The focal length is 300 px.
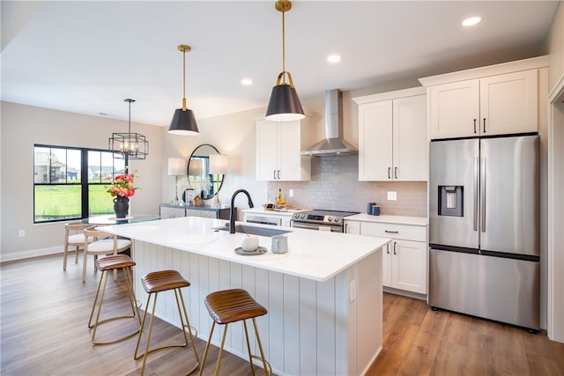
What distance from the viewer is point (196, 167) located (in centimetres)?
621

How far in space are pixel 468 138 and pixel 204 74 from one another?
3025mm

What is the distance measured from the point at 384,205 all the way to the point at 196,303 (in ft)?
8.73

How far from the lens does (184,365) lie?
2.17 metres

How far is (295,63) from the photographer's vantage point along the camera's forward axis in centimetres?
330

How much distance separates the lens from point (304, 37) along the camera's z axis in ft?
8.83

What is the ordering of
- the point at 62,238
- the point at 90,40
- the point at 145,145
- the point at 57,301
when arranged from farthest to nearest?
the point at 145,145
the point at 62,238
the point at 57,301
the point at 90,40

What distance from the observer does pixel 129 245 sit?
4.29m

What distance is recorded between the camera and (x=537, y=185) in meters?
2.58

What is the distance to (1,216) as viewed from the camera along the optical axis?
4.81 m

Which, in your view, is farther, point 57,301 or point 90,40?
point 57,301

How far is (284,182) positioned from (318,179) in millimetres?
665

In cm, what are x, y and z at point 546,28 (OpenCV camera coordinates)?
(228, -137, 257)

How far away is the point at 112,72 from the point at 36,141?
9.10 ft

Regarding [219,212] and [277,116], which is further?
[219,212]

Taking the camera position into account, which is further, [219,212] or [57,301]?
[219,212]

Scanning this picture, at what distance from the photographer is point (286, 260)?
169cm

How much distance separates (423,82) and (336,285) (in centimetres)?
250

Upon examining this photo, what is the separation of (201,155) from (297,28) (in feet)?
13.4

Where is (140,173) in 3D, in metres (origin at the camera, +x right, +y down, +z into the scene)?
(-3.12, -0.31, 6.58)

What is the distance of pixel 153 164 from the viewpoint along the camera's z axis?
269 inches

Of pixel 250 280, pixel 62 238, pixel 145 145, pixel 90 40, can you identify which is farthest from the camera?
pixel 145 145

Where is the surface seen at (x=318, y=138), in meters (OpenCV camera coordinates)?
(0.56, -0.75, 4.56)
